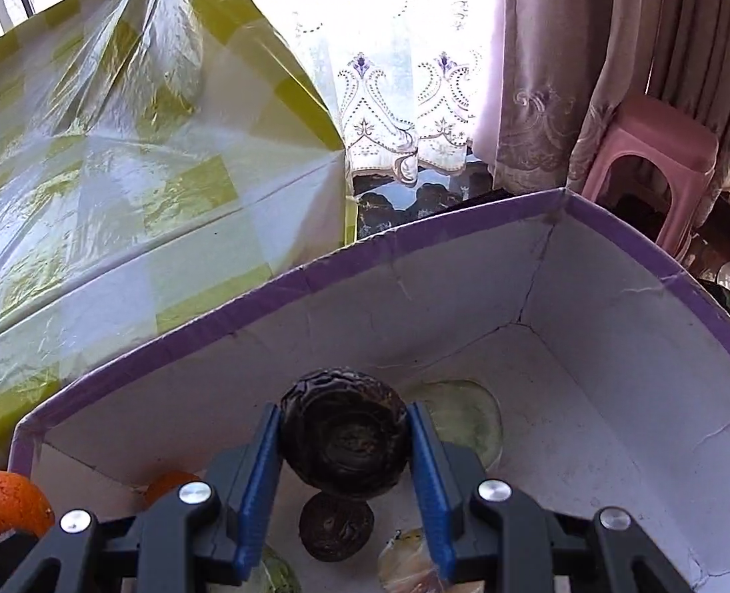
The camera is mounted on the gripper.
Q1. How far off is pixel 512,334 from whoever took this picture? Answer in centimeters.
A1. approx. 27.1cm

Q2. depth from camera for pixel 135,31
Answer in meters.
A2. approx. 0.265m

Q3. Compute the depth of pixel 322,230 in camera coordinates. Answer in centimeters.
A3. approx. 19.5cm

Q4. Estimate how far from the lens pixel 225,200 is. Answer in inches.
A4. approx. 8.3in

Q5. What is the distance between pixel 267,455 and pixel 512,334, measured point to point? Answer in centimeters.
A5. approx. 21.9cm

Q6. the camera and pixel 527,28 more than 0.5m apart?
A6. yes

